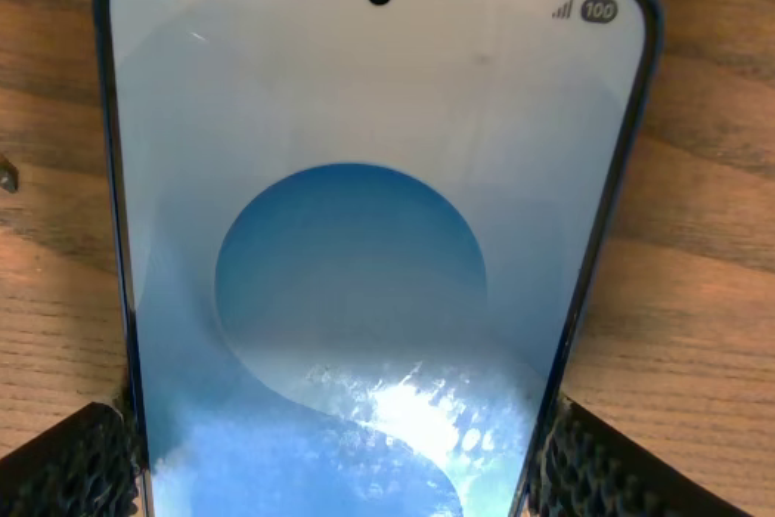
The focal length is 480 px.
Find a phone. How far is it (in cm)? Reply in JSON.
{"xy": [371, 133], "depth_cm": 6.9}
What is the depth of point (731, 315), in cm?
8.8
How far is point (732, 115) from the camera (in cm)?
7.5
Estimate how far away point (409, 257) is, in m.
0.076
